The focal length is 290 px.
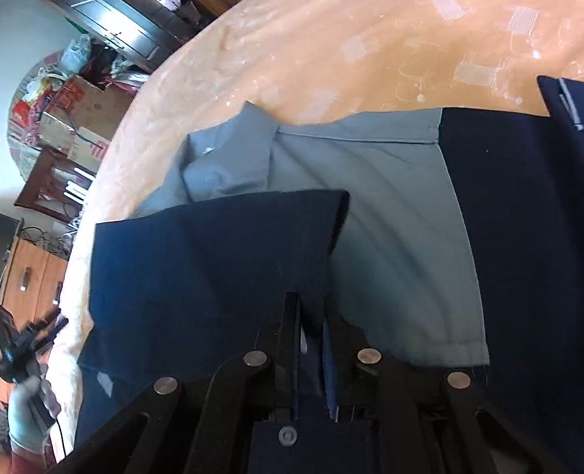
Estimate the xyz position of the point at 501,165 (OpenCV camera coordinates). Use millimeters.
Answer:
(109, -37, 121)

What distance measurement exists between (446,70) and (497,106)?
0.166 feet

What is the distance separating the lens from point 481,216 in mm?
123

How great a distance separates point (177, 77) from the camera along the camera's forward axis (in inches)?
26.62

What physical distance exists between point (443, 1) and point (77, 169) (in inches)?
72.75

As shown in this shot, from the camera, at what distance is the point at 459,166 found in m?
0.13

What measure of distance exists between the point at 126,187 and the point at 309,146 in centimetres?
45.8

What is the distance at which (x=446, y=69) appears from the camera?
6.03 inches

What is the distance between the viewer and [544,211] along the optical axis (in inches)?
3.92

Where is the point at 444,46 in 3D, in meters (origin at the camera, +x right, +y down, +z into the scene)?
(0.110, -0.140, 0.159)

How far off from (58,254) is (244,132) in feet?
4.79

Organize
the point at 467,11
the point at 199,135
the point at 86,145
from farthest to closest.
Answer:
1. the point at 86,145
2. the point at 199,135
3. the point at 467,11

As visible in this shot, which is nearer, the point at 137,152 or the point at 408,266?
the point at 408,266

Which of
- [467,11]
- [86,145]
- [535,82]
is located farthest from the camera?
[86,145]

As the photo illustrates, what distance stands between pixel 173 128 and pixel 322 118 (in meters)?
0.34

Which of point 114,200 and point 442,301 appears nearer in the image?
point 442,301

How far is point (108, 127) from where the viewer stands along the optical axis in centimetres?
132.5

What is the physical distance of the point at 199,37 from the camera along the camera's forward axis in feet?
2.73

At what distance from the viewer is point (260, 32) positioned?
418 mm

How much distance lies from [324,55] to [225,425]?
296 millimetres

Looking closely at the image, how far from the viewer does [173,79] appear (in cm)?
69.9

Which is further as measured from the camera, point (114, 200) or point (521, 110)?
point (114, 200)

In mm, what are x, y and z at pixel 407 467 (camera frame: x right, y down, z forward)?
(22, 46, 41)
